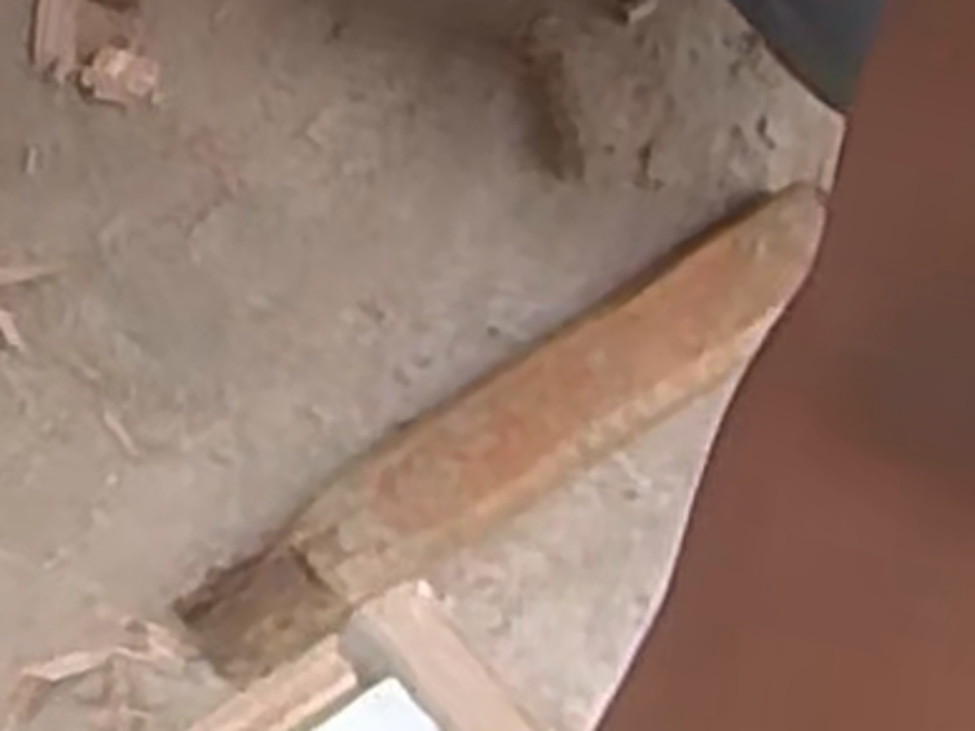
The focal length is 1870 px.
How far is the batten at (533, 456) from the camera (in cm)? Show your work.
Edges: (195, 646), (821, 228)
Real span ≈ 21.9 cm
Span in the image = √((821 - 195)² + (646 - 228)²) = 753 px
Distance from the camera = focal length × real span / span in the image = 1870 × 21.9 / 753 = 54.4 cm
